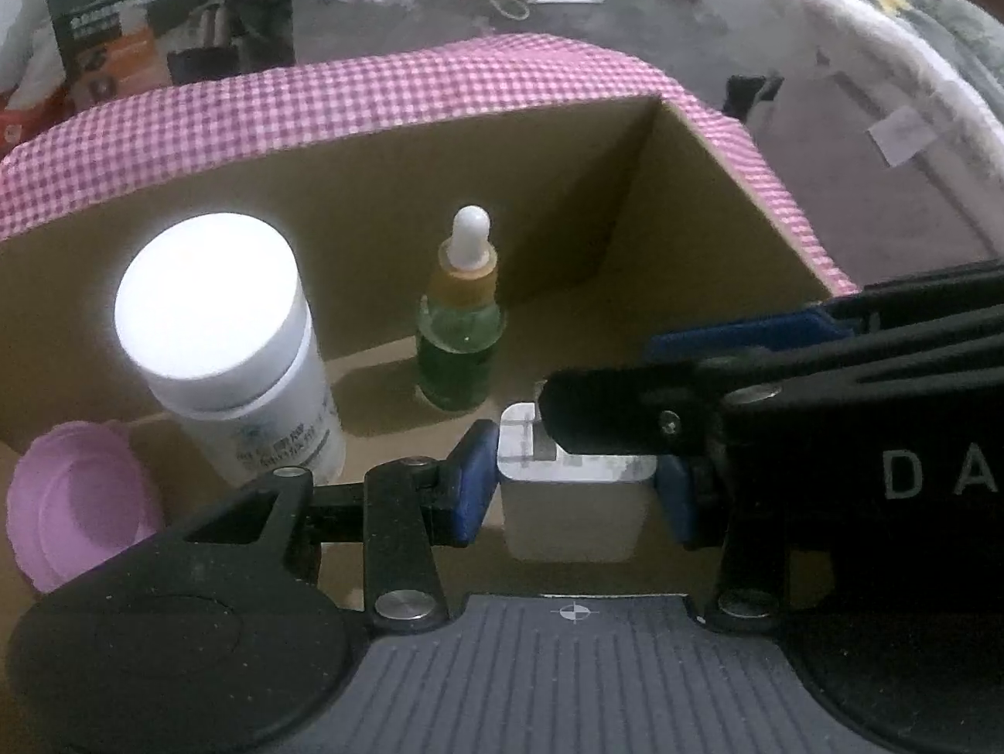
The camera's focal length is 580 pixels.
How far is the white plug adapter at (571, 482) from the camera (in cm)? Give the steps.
Real size ~ 3.4 cm
Endpoints: (500, 481), (651, 484)
Size in the image = sqrt((651 - 500)**2 + (484 - 481)**2) = 151 px
Distance from the camera = focal length * real size / size in the image = 580 * 3.4 / 151 = 13.1 cm
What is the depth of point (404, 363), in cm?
23.5
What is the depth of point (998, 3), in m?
1.902
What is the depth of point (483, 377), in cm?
21.0
